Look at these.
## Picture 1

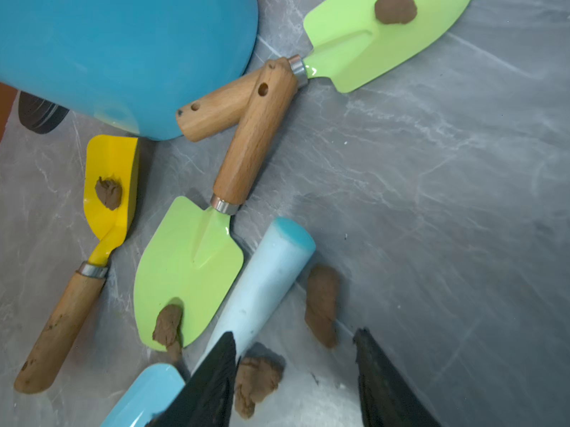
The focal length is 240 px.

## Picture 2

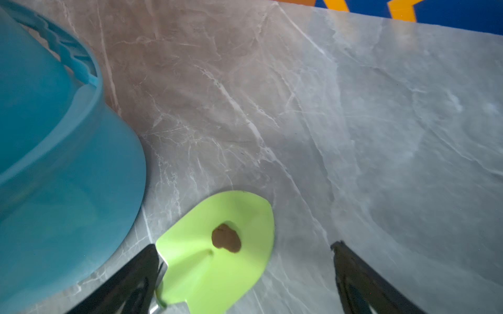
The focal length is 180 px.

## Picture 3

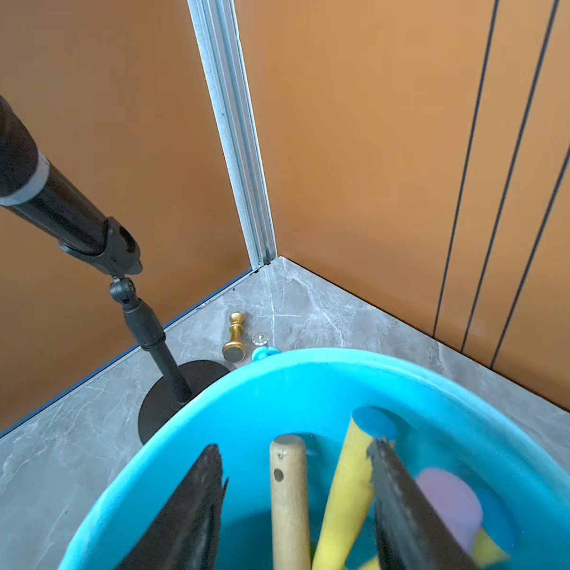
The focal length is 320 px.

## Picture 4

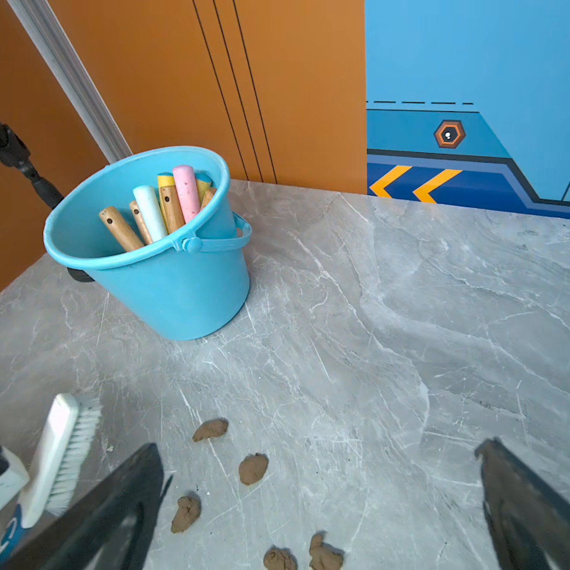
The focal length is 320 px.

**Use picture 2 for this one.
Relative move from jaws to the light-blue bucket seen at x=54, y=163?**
You'd move 0.077 m left, 0.053 m up and 0.003 m back.

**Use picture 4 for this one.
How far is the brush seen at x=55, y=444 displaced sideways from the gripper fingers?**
For the brush seen at x=55, y=444: 0.208 m left.

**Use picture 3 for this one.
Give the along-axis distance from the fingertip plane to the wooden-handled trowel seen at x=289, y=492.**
The wooden-handled trowel seen at x=289, y=492 is 0.052 m ahead.

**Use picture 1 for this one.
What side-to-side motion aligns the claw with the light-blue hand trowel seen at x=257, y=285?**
Around 0.021 m left.

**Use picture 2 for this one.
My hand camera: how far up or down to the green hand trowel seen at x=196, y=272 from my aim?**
Offset is 0.058 m down.

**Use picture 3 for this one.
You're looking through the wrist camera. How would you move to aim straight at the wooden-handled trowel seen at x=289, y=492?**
I'd say 0.006 m left and 0.100 m down.

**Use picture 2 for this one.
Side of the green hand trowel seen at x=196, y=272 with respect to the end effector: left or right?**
That's left.

